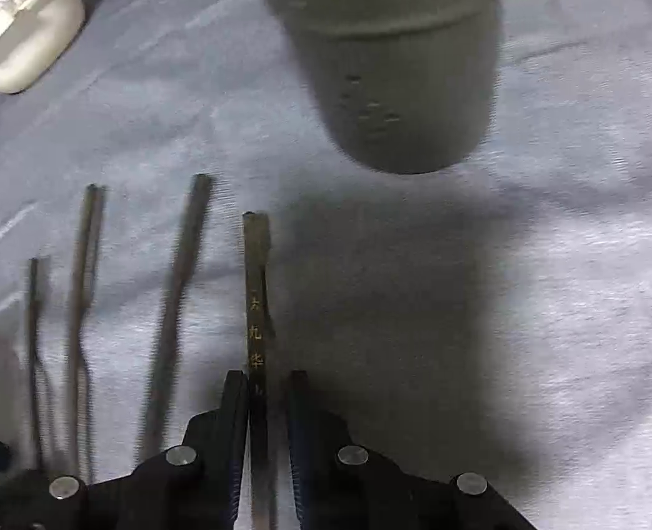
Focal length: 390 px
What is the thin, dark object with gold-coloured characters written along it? It looks like a chopstick.
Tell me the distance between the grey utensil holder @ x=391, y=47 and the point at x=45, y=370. Approx. 19.9 centimetres.
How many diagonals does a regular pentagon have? A regular pentagon has five diagonals.
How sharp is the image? Somewhat soft and blurry
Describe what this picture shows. A black two-fingered gripper is positioned around one of several thin, dark sticks lying on a wrinkled silvery-grey cloth, with a grey cup-like container at the top.
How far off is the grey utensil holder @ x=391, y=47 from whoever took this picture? Approx. 8.3 centimetres.
